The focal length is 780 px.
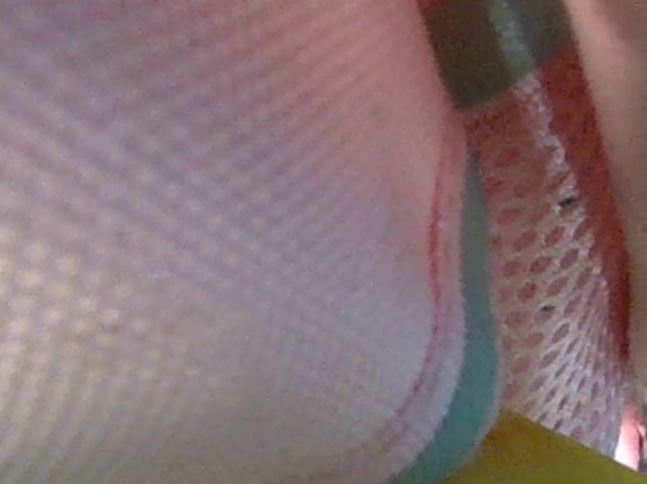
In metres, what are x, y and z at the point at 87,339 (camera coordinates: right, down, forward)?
(-0.012, 0.005, 0.044)

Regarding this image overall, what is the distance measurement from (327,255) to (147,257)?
13 mm

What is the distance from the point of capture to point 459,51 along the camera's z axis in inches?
2.76

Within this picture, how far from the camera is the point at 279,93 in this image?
0.154ft

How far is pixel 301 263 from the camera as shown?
5.0 centimetres

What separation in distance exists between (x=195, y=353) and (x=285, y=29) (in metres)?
0.02

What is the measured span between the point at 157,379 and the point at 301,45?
0.071 ft

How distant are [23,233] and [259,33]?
0.67 inches

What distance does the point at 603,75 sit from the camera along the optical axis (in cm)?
6.7

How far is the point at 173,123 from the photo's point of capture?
0.04 metres

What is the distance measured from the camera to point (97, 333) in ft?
0.14

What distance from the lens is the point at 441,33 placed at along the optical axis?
0.228 ft

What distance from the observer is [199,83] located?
0.04 metres

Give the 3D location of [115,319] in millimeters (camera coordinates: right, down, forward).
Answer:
(-11, 4, 44)

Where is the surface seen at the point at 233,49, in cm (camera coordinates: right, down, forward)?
(-0.5, -1.1, 4.4)

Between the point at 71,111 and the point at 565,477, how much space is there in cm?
5.5

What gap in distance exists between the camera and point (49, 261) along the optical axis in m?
0.04
